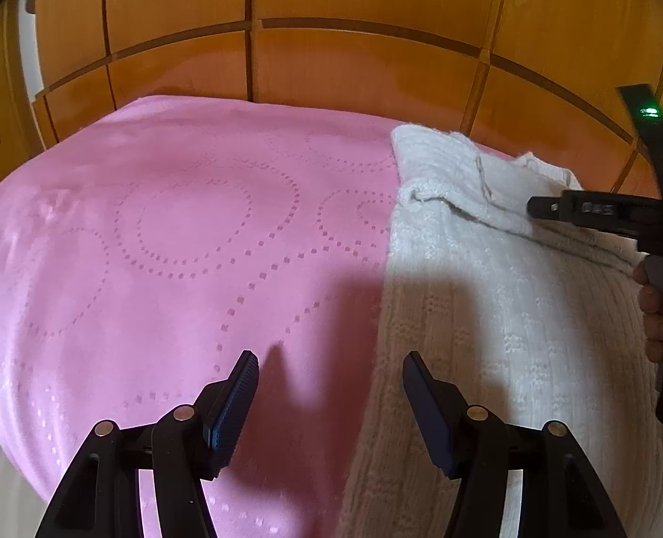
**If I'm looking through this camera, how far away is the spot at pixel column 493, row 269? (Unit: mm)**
167

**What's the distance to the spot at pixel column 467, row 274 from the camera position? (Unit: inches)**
6.3

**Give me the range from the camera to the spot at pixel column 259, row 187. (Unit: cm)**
22.4

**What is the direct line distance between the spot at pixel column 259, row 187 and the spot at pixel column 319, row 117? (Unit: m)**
0.239

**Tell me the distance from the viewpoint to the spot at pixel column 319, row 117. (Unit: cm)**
39.4

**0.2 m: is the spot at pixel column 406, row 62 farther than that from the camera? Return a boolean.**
True

